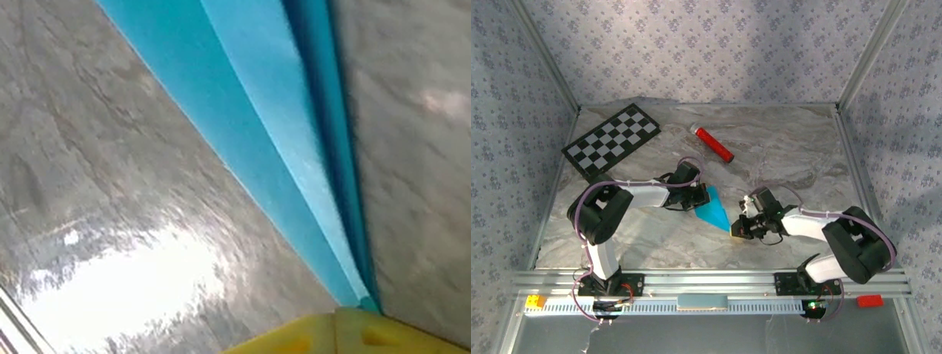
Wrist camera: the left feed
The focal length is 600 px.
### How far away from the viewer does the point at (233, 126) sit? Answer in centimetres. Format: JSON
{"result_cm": 10}

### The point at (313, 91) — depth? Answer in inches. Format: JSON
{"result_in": 3}

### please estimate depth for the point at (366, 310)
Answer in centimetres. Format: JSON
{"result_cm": 9}

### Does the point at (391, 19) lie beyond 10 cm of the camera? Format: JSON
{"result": false}

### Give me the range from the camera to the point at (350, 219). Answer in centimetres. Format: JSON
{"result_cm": 8}

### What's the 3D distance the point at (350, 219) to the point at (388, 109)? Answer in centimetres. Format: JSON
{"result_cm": 2}

